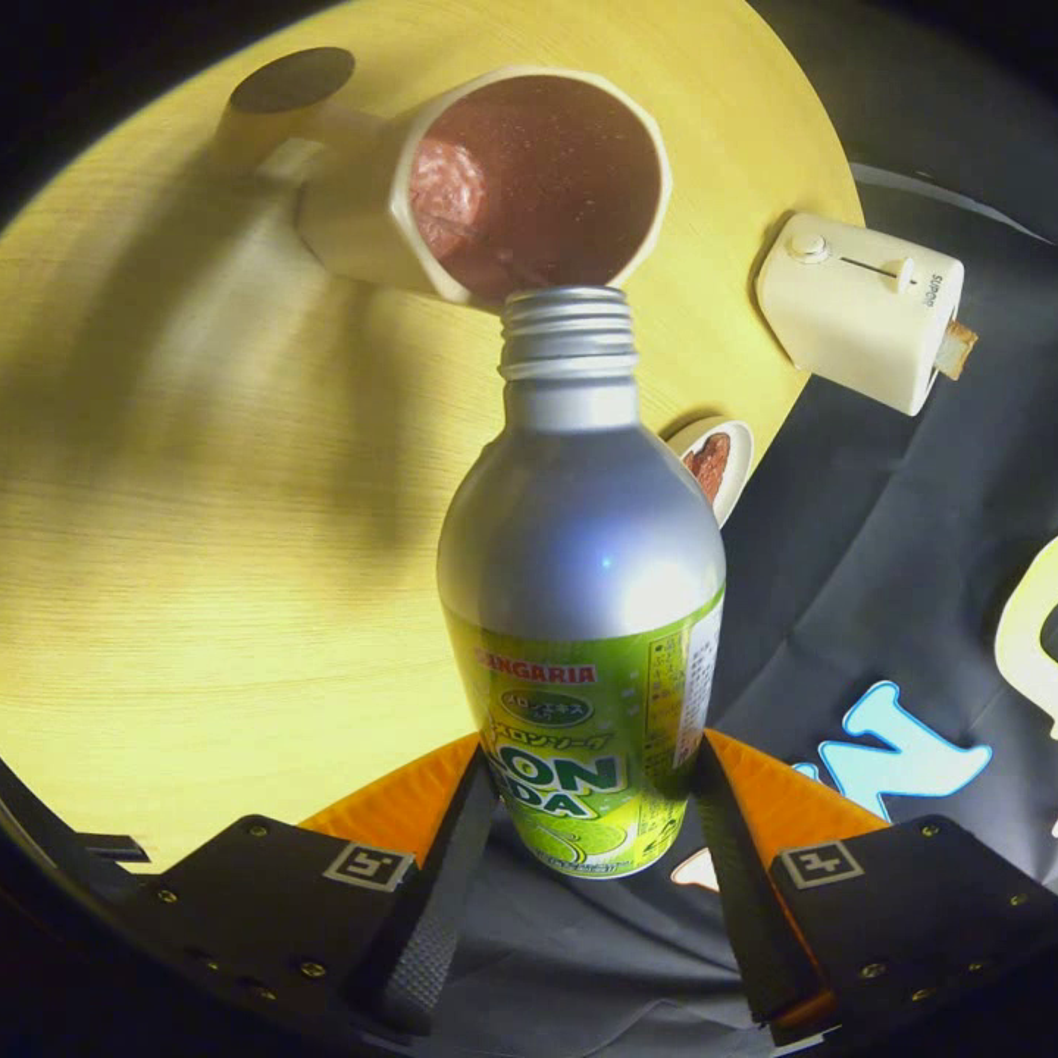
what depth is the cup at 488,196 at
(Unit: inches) About 6.4 inches.
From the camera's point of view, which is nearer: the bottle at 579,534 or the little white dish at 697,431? The bottle.
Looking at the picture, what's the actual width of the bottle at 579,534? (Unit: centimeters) About 5.6 centimeters.
